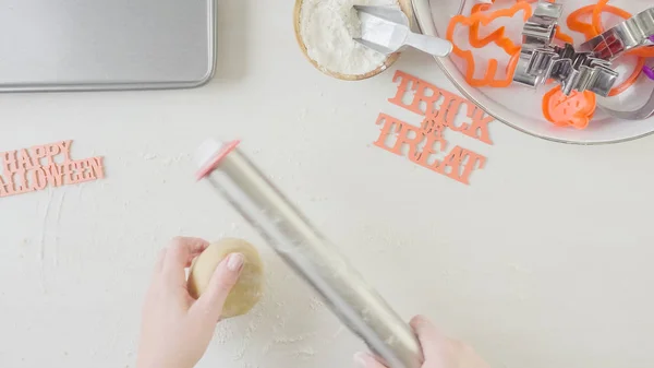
**Question:** the camera and the metal cookie cutter at pixel (572, 70) more than 50 inches apart? (Y/N)
**Answer:** N

**Question:** From the orange cookie cutter at pixel (569, 107), how far is the ball of cookie dough at pixel (245, 280)?
**Answer:** 14.3 inches

**Question:** Can you tell how far the metal scoop is from the camera?
**Answer:** 35.7 inches

**Question:** Using depth, how far is the metal scoop at pixel (395, 32) from the spot at (35, 308)?
**Answer:** 17.8 inches

**Question:** How much distance lies between the spot at (200, 49) and the metal cookie cutter at pixel (572, 70), point to point?
**Answer:** 14.5 inches

**Question:** Can you tell how far the ball of cookie dough is from the camera?
**Answer:** 34.9 inches

**Question:** Along the viewing direction, how far away is the spot at (588, 194)?
**Answer:** 38.1 inches

**Question:** distance from the spot at (434, 1) to the spot at (588, 194)?
**Answer:** 10.0 inches

